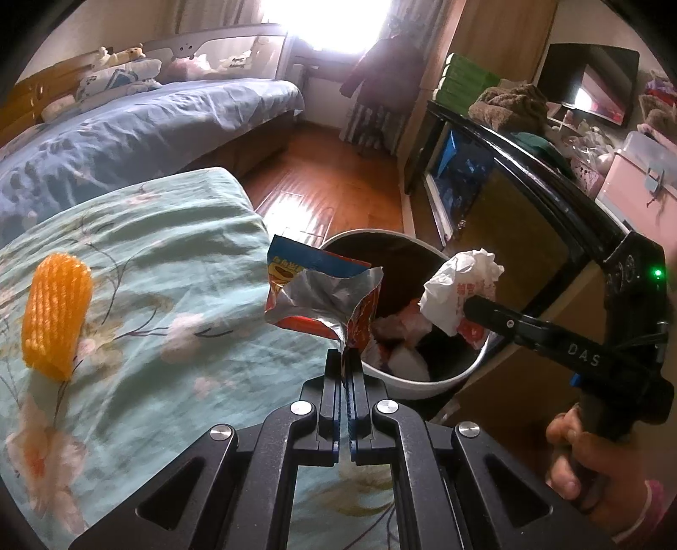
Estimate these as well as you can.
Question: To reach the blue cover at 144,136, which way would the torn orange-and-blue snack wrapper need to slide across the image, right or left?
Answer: left

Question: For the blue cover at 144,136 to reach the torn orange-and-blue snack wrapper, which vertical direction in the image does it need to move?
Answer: down

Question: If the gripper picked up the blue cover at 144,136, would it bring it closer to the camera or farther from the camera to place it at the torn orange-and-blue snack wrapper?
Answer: closer

